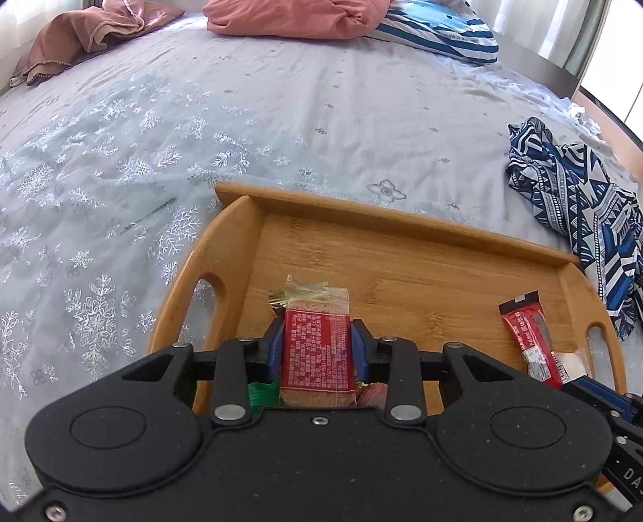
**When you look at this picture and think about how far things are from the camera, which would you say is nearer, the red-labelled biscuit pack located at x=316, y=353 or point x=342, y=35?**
the red-labelled biscuit pack located at x=316, y=353

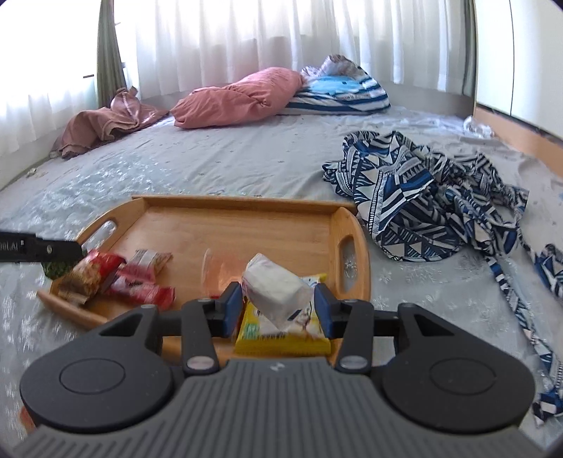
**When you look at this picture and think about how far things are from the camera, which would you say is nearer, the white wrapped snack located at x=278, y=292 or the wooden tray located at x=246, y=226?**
the white wrapped snack

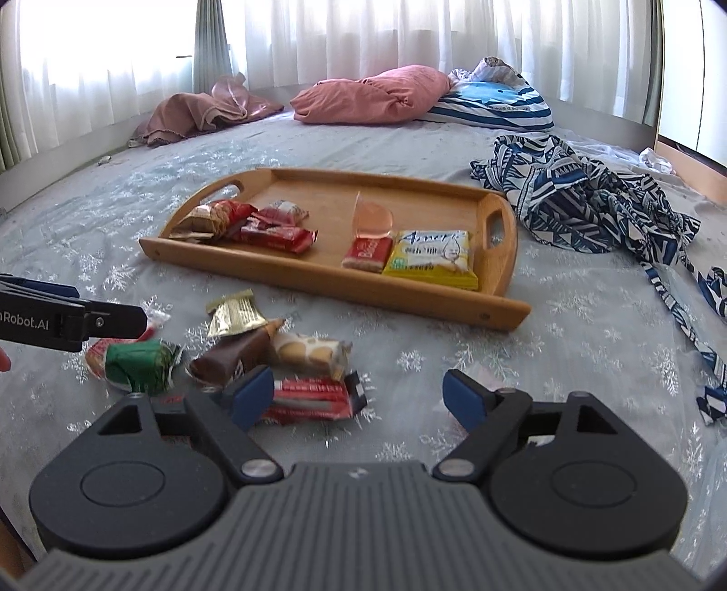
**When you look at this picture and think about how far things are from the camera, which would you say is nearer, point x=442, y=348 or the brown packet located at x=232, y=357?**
the brown packet located at x=232, y=357

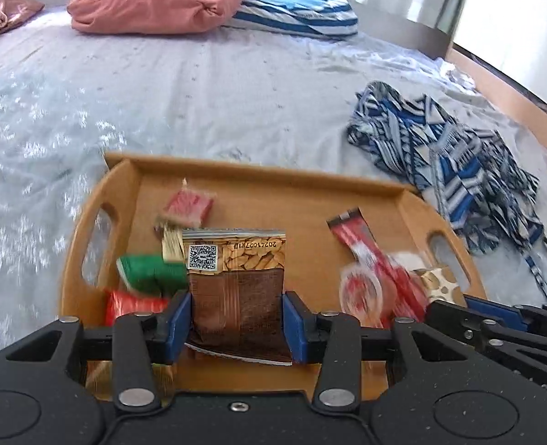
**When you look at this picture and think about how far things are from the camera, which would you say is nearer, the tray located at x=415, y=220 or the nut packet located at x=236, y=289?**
the nut packet

